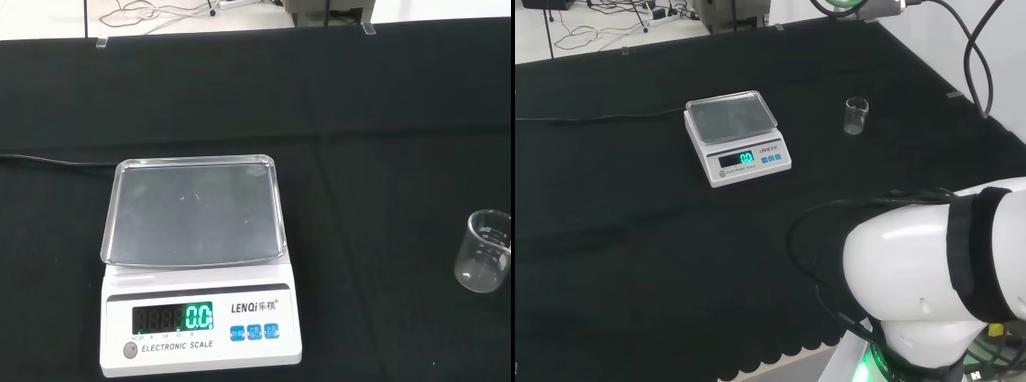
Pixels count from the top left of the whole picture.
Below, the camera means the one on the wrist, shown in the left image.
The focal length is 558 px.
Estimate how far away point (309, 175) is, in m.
0.746
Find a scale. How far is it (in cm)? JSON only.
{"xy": [197, 267], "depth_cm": 55.3}
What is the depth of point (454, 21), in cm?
108.0
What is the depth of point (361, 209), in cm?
69.6
